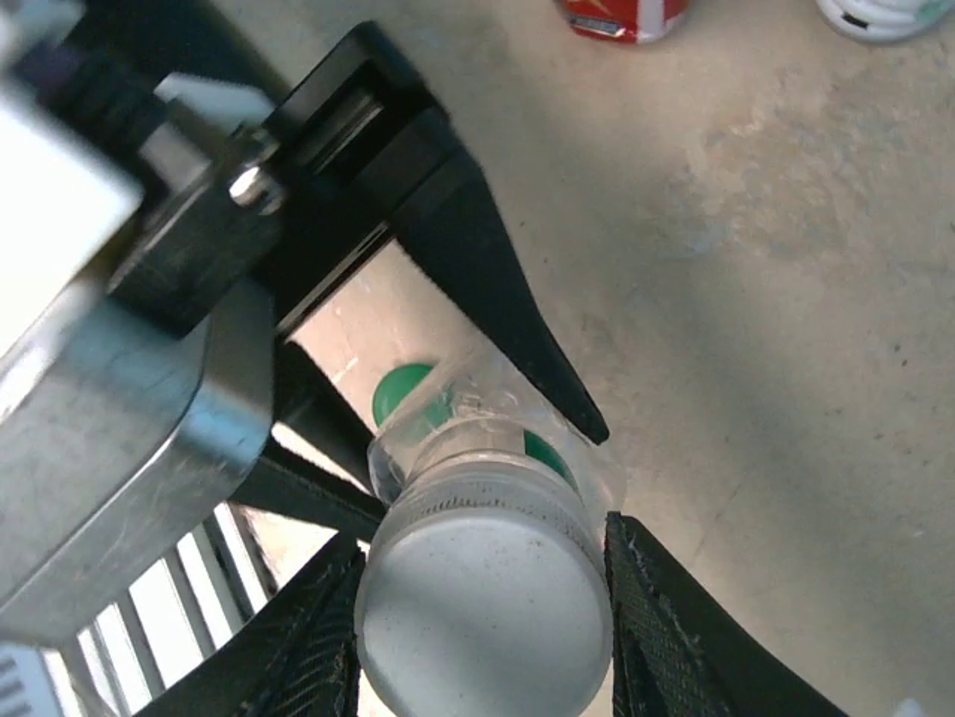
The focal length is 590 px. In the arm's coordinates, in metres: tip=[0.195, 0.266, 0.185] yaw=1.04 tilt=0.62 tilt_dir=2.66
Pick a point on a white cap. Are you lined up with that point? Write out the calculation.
White cap: pixel (482, 611)
Spot straight below the gripper: (486, 554)
Offset right in the image ~ 0.000 m
Offset up in the image ~ -0.004 m
Image right, in the arm's axes = (cos(yaw), sin(yaw)) = (cos(1.04), sin(1.04)) = (0.506, 0.862)
Image up, in the arm's axes = (-sin(yaw), cos(yaw)) = (-0.862, 0.506)
Move = offset right * image right + offset up * image up = 0.000 * (0.506, 0.862) + (-0.004) * (-0.862, 0.506) = (0.003, -0.002) m
Target = tip + move = (0.195, 0.266) + (0.003, -0.002) = (0.198, 0.264) m
Length of the move = sqrt(0.003**2 + (-0.002)**2) = 0.004 m
Lined up (within 0.02 m)? 0.004 < 0.02, so yes
